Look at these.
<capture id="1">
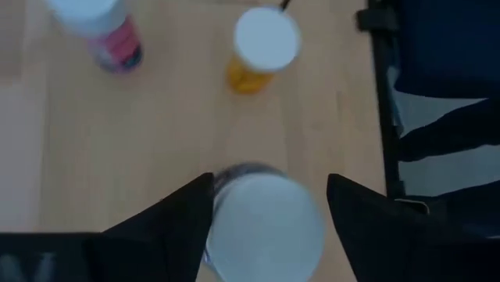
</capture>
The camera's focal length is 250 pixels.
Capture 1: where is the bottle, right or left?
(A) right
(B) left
B
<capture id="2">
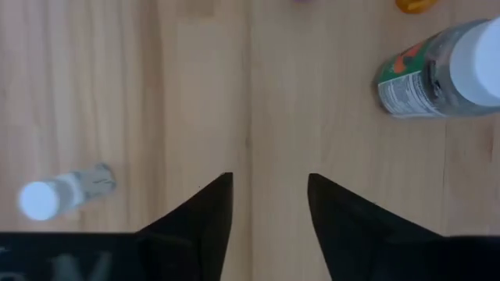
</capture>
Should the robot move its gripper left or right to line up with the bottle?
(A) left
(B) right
B
